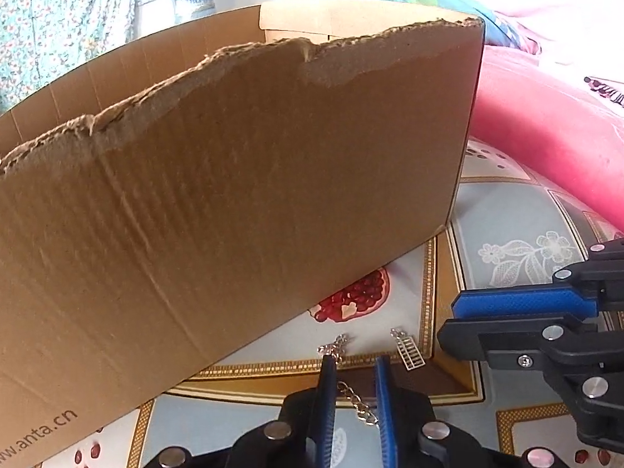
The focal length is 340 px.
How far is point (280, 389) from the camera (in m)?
0.127
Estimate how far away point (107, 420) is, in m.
0.108
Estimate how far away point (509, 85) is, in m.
0.281
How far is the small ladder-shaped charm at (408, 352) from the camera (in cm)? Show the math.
Real size: about 2.0 cm
Opposite edges: (396, 328), (417, 369)
Size in pixels = sqrt((417 - 396)^2 + (369 - 328)^2) = 46 px
Distance from the camera = focal length * real size / size in pixels = 340 * 2.0 / 46 = 14.8 cm
